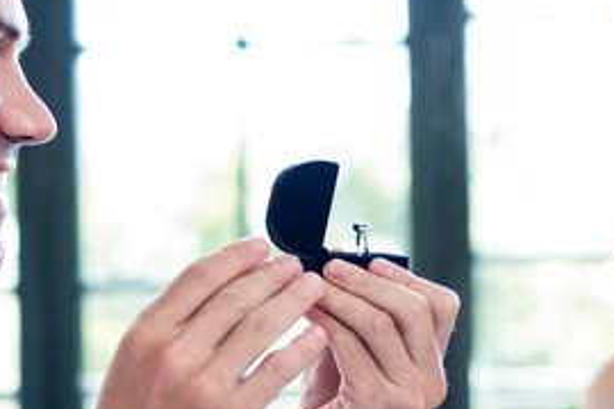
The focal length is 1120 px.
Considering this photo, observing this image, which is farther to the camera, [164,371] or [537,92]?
[537,92]

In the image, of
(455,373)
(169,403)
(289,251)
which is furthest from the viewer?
(455,373)

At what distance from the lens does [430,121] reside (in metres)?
3.11

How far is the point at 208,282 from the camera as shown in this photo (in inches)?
42.7

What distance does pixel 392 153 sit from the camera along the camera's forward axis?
3143 millimetres

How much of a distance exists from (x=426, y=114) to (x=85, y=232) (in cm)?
102

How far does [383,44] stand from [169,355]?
223 centimetres

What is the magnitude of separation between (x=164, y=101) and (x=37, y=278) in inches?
24.2

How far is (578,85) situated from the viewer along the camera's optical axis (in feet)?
10.5

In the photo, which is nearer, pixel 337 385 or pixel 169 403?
pixel 169 403

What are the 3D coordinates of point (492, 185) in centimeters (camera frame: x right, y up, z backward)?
(52, 5, -315)

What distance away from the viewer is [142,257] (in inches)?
125

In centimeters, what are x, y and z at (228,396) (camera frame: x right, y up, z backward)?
(-7, -18, -105)

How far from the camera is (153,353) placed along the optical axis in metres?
1.05

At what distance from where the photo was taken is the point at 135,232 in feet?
10.4

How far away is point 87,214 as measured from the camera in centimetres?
316

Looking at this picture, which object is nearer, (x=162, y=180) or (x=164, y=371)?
(x=164, y=371)

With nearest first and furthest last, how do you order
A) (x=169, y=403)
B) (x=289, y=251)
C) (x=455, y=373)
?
(x=169, y=403) → (x=289, y=251) → (x=455, y=373)

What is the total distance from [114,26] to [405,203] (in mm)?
964

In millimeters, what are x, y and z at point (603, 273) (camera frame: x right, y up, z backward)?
(842, -198, -3176)

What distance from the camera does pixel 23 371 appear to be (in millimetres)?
3106

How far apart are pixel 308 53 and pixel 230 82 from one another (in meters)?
0.23

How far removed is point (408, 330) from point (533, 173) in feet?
6.53
